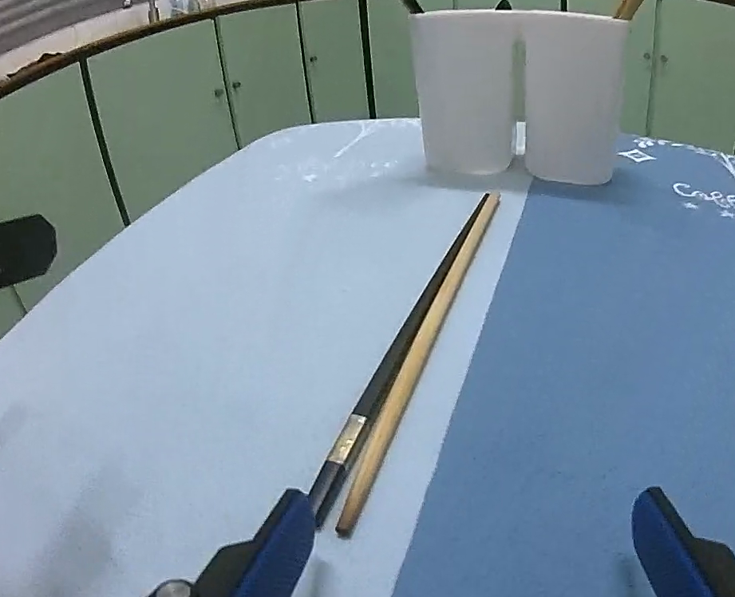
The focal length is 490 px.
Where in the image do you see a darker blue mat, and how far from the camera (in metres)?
(673, 407), 0.145 metres

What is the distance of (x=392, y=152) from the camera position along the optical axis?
1.353 ft

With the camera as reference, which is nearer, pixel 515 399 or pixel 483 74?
pixel 515 399

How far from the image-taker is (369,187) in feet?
1.147

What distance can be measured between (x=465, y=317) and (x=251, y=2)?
1821mm

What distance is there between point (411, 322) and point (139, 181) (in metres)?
1.506

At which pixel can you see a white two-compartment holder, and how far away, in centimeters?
(572, 95), 28.4 centimeters

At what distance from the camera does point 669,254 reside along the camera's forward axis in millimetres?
227

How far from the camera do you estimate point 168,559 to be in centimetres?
13.1

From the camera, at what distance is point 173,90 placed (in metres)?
1.424

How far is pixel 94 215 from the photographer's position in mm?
1337

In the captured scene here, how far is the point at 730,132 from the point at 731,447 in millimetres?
1904

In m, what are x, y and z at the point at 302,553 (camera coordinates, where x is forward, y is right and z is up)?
(0.104, -0.018, -0.059)

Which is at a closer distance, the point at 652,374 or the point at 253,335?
the point at 652,374

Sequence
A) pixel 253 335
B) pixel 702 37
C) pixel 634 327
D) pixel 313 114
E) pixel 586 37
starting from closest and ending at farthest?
pixel 634 327 < pixel 253 335 < pixel 586 37 < pixel 702 37 < pixel 313 114

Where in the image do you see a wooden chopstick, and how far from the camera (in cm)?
(420, 350), 18.7 cm

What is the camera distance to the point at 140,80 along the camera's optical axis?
4.337ft

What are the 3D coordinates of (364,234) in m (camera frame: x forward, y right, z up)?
(0.288, -0.003, 0.038)

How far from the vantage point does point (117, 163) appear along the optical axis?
1.354 metres

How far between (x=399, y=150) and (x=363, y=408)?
0.985 ft
